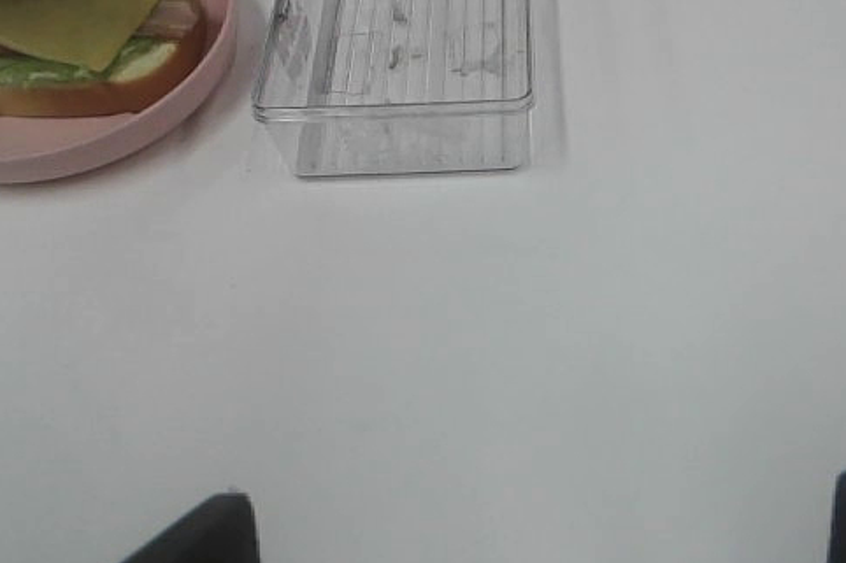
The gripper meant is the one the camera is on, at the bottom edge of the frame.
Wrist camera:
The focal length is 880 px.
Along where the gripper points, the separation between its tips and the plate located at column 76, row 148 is 0.33 meters.
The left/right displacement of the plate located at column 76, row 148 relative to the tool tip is 0.21 meters to the left.
